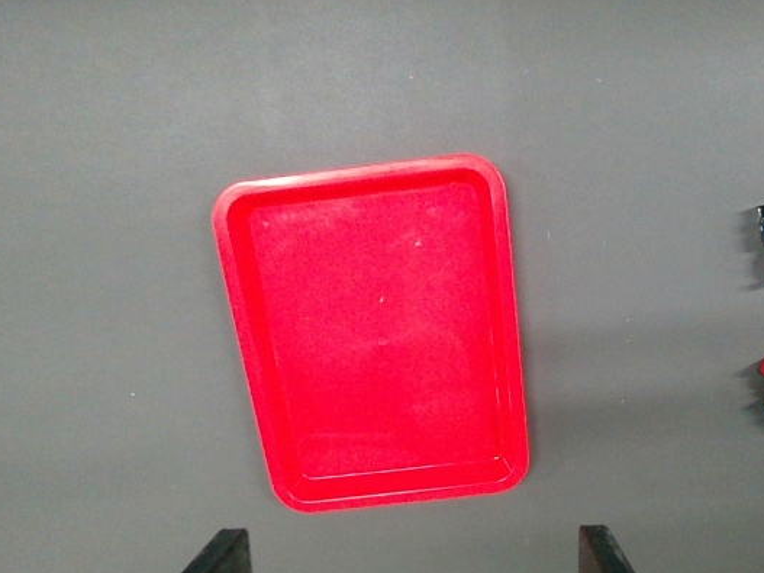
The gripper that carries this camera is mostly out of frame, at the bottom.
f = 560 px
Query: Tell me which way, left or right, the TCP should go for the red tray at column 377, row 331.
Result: Left.
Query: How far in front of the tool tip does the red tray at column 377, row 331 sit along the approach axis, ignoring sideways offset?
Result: 40.1 cm.
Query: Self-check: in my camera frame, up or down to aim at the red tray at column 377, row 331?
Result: Up.
